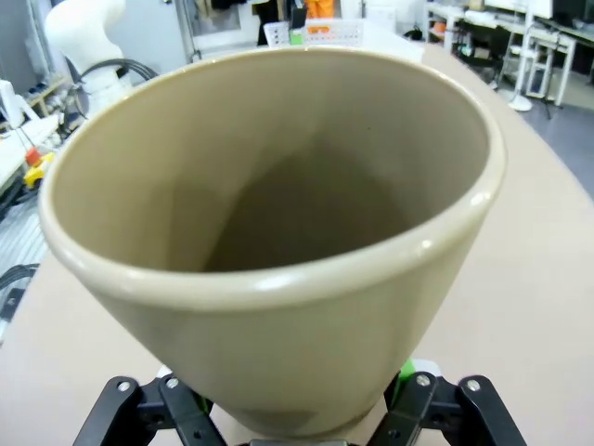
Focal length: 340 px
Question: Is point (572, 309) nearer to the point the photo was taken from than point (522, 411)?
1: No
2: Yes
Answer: 1: No

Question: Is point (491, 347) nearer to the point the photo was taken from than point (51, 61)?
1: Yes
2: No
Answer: 1: Yes

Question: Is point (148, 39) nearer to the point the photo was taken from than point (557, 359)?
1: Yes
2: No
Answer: 2: No

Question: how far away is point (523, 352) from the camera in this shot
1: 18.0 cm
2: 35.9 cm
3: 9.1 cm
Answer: 1: 18.0 cm

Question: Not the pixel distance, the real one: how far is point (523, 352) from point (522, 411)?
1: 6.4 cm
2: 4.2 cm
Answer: 2: 4.2 cm

